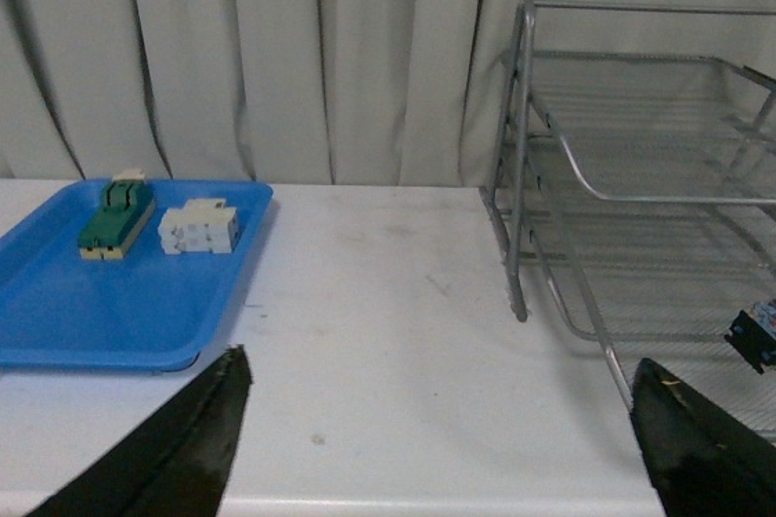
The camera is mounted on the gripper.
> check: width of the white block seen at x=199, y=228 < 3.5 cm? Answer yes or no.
No
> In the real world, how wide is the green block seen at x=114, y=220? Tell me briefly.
5.4 cm
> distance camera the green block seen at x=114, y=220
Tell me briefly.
Somewhere near 59.6 cm.
